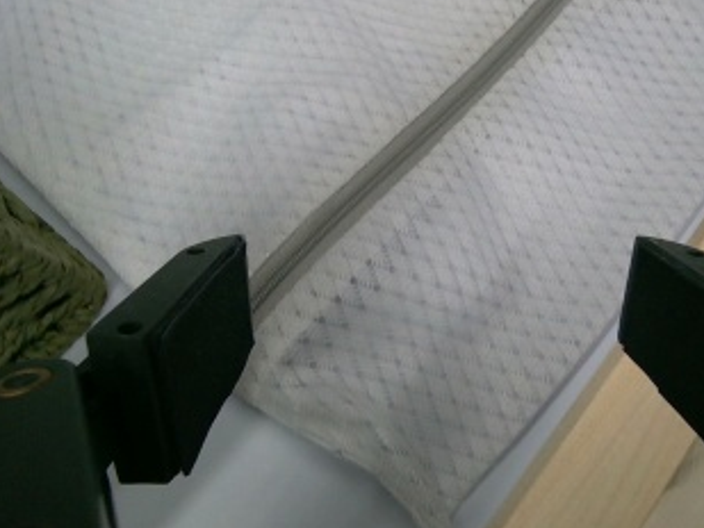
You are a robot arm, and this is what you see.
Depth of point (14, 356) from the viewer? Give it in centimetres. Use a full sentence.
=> In camera coordinates, point (14, 356) has a depth of 14.1 centimetres.
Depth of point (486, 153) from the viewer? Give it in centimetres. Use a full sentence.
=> In camera coordinates, point (486, 153) has a depth of 16.4 centimetres.
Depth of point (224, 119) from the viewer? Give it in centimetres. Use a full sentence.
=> In camera coordinates, point (224, 119) has a depth of 17.4 centimetres.
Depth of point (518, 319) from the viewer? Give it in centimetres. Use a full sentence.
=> In camera coordinates, point (518, 319) has a depth of 14.9 centimetres.
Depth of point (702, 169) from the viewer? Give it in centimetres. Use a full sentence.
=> In camera coordinates, point (702, 169) has a depth of 15.9 centimetres.
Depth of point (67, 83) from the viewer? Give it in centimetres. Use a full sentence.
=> In camera coordinates, point (67, 83) has a depth of 18.0 centimetres.
